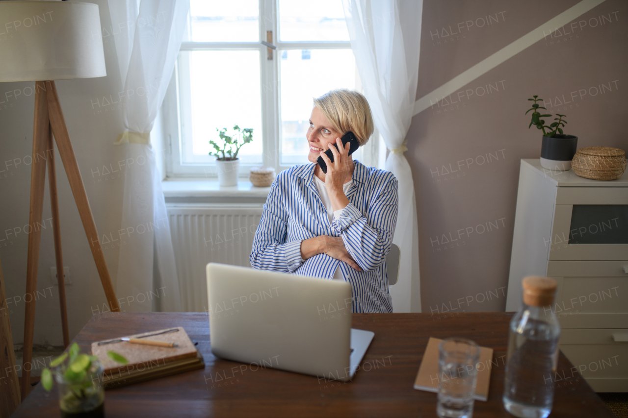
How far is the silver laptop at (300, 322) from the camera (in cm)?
115.6
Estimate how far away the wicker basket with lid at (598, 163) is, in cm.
213.5
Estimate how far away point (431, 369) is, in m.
1.196
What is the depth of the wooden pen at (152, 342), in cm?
126.5
